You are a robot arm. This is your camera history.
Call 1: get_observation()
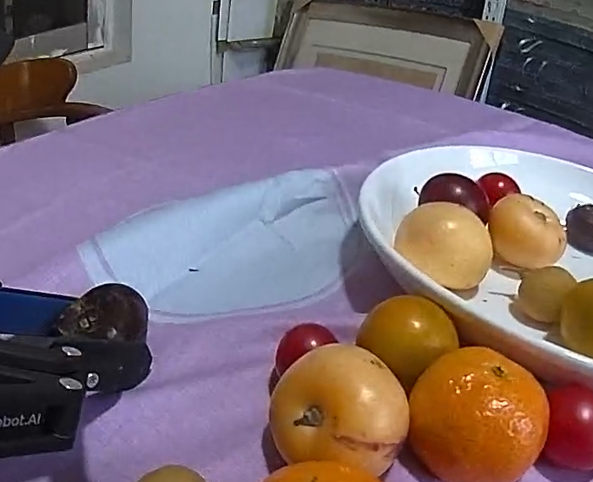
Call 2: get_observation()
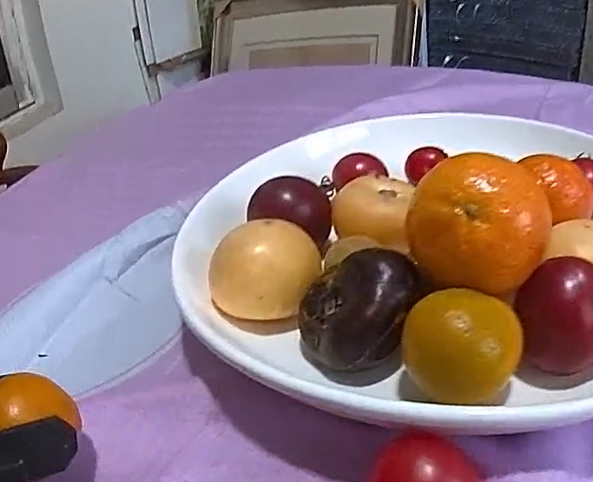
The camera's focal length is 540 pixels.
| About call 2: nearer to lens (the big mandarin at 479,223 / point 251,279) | big mandarin at 479,223 |
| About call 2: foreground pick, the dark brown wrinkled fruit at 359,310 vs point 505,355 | point 505,355 |
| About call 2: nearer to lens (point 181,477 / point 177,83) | point 181,477 |
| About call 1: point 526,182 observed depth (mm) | 362 |
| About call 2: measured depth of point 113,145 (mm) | 567 |
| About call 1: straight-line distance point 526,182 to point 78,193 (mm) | 328 |
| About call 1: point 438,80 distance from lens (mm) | 1343 |
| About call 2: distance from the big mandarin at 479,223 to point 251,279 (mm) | 90 |
